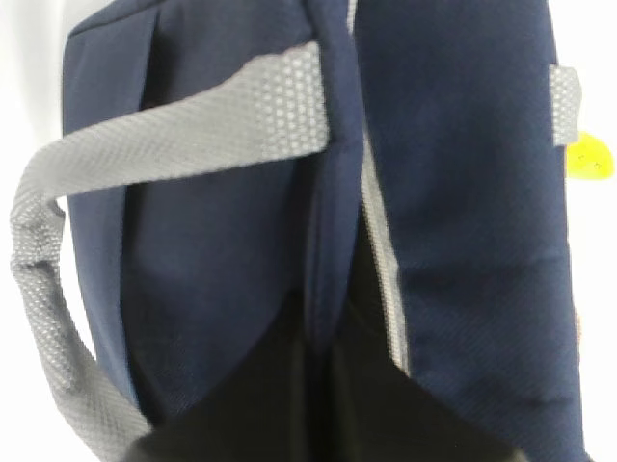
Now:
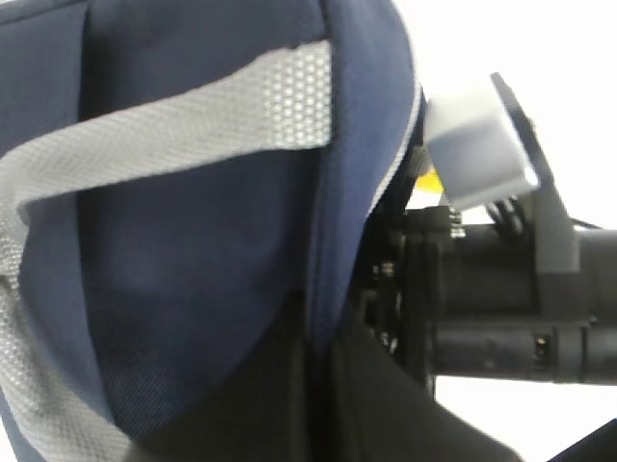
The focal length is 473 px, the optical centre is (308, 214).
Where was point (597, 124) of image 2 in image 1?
out of view
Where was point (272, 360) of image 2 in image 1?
on the gripper
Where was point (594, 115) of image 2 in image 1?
out of view
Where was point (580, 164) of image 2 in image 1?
out of view
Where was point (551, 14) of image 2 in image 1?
out of view
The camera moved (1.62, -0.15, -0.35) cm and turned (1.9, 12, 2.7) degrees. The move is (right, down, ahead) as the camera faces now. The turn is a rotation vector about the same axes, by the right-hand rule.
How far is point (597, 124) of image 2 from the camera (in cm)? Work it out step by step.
In image 1: out of view, so can't triangulate
Depth ≈ 50.0 cm
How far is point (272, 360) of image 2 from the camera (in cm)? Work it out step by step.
In image 1: it moves with the camera, so can't triangulate
Depth ≈ 8.3 cm
